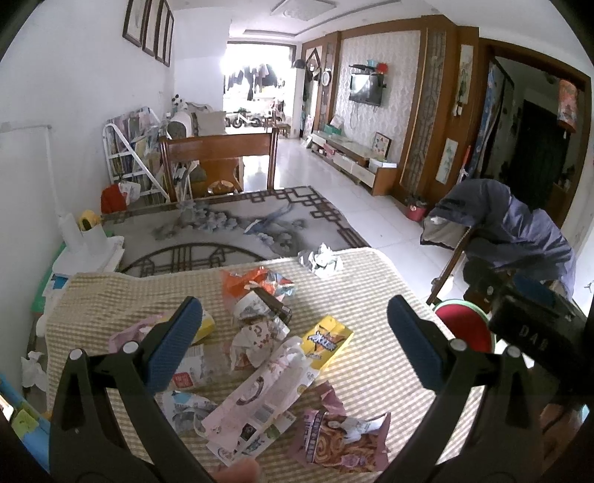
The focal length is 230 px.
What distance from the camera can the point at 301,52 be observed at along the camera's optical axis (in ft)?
13.415

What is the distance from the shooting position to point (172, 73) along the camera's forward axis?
225.1cm

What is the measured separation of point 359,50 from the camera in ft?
8.477

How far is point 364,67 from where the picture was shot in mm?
2461

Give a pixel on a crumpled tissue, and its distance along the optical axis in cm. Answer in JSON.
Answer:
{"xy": [322, 259], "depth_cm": 43.7}

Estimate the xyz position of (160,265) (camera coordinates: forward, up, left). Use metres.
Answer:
(0.441, -0.072, 0.301)

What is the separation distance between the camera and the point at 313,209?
27.25 inches

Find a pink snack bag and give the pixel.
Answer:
[345,442]

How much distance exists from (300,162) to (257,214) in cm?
291.8

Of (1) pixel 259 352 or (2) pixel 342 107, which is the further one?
(2) pixel 342 107

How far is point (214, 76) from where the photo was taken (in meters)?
2.727

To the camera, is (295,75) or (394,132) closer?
(394,132)

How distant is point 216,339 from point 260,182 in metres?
2.493

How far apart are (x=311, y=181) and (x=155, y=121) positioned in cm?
192.9

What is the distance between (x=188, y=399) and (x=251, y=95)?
5.660 metres

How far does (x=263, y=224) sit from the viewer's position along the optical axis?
0.607 metres

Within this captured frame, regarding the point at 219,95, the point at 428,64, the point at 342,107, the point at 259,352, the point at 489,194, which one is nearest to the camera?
the point at 259,352

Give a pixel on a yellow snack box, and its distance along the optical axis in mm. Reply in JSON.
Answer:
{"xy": [327, 340], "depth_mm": 309}

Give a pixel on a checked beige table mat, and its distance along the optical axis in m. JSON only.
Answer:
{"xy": [375, 297], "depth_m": 0.424}

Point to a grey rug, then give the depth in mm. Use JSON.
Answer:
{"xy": [229, 227], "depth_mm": 583}

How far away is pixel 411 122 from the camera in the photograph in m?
2.132

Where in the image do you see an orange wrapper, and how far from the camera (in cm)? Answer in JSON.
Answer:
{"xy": [256, 282], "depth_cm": 35.5}

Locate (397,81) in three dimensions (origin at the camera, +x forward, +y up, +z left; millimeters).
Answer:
(2194, 1907, -1276)
